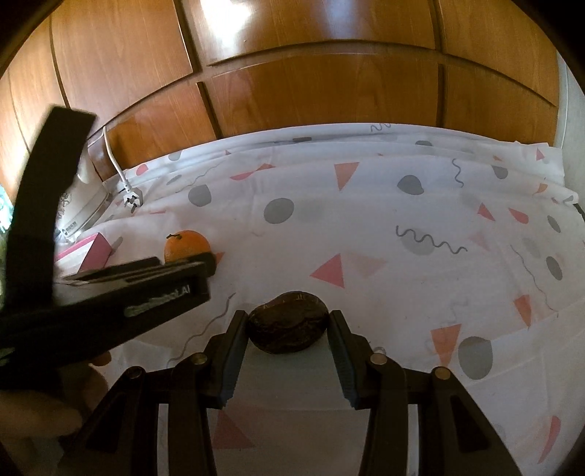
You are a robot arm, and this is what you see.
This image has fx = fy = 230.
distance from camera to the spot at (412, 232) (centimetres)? ~16.7 centimetres.
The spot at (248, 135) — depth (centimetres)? ~32.1 centimetres.
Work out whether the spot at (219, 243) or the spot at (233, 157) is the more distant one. The spot at (233, 157).
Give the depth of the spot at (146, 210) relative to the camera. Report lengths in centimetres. ~25.3 centimetres.
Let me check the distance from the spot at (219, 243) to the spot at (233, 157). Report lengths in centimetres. ~17.7 centimetres.
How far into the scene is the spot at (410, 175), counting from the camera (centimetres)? ~20.0 centimetres.
